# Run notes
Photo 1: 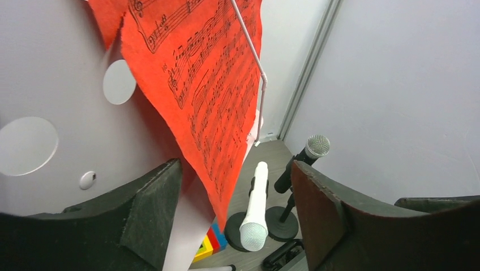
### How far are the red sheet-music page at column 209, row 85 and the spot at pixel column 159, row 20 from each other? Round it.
7 centimeters

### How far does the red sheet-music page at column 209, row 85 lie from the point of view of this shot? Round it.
17 centimeters

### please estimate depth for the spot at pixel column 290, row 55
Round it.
79 centimeters

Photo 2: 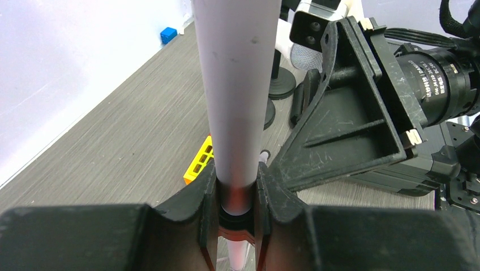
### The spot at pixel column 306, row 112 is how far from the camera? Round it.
15 centimeters

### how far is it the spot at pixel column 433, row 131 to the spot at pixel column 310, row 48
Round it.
30 centimeters

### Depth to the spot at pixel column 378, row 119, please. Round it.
14 centimeters

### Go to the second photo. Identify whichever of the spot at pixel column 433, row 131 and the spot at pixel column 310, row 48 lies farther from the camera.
The spot at pixel column 433, row 131

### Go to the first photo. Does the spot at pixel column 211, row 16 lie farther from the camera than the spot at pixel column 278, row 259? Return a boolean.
False

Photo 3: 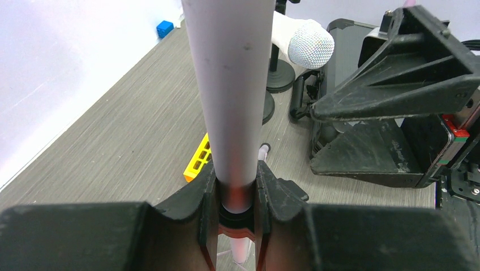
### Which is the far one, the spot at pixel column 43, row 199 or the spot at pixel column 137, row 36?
The spot at pixel column 137, row 36

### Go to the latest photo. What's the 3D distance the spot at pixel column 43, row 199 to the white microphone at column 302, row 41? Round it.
49 centimeters

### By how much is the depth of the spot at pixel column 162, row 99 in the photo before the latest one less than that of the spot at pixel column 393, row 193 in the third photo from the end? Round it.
10 centimeters

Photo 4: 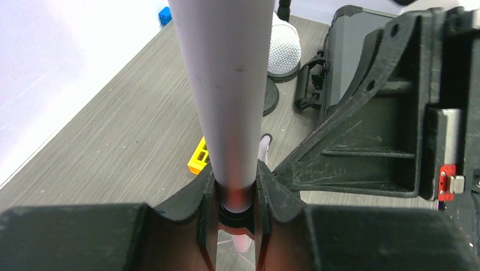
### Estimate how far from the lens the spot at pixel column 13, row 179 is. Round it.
44 centimeters

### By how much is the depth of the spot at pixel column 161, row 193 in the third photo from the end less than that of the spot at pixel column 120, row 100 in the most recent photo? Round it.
10 centimeters

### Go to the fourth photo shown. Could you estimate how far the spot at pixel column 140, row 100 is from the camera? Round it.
53 centimeters

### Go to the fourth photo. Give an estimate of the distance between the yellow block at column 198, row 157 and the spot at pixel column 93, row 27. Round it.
37 centimeters

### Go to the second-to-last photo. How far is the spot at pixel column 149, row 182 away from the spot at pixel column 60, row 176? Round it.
17 centimeters

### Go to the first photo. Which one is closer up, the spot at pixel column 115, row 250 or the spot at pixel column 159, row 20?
The spot at pixel column 115, row 250

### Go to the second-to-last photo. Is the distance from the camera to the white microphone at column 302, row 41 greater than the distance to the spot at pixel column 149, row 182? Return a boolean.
False

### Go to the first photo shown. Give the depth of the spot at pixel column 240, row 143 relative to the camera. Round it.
26 centimeters

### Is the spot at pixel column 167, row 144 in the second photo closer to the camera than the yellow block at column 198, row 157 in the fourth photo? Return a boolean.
False

